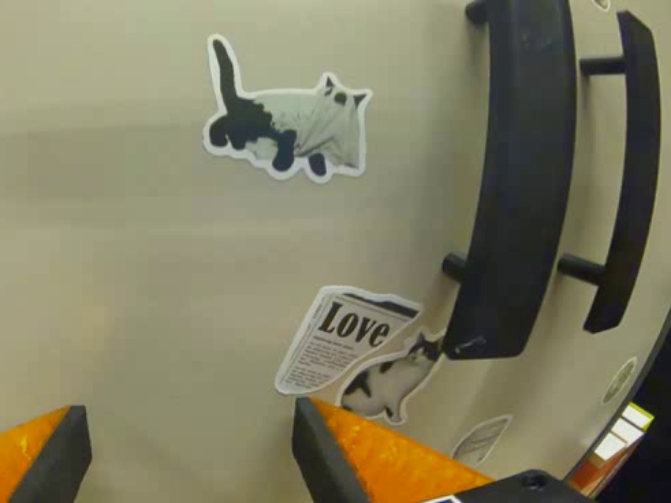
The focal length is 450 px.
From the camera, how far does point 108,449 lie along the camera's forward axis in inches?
6.21

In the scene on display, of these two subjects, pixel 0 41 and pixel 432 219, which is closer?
pixel 0 41

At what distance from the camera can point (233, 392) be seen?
16.5 cm

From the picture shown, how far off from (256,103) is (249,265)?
63 mm

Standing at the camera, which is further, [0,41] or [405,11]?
[405,11]

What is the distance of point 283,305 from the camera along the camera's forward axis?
0.159 metres

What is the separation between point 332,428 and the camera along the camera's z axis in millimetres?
136

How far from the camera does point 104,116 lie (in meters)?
0.118

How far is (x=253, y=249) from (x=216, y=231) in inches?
0.58

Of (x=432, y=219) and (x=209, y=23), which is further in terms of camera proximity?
(x=432, y=219)

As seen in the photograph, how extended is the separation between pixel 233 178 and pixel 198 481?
0.163 m

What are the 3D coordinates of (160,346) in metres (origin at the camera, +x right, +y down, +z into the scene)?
(-0.062, 0.041, 0.149)

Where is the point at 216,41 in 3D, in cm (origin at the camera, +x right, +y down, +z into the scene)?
(-3.4, -7.7, 12.3)

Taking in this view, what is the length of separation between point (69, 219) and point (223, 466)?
145 mm

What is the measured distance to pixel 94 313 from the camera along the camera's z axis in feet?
0.449

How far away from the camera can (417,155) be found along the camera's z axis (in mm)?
158

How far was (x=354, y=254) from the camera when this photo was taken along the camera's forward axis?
0.162 m

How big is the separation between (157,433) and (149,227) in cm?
10.4

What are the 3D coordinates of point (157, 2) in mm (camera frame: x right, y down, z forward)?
(-52, -93, 112)

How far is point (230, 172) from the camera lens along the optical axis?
0.451ft
